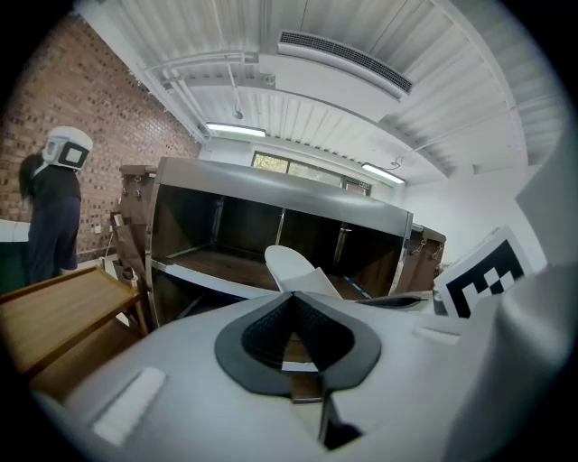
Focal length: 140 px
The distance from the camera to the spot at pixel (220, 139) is 9.6 feet.
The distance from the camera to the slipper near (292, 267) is 0.9 feet.
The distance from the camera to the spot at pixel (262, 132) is 7.0 feet.
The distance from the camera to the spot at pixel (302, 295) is 0.3 feet.
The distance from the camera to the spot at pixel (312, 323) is 0.3 feet.
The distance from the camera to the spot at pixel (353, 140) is 7.9 feet.
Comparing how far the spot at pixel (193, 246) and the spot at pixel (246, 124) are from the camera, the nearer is the spot at pixel (193, 246).
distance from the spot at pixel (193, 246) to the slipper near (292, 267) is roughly 1.7 feet
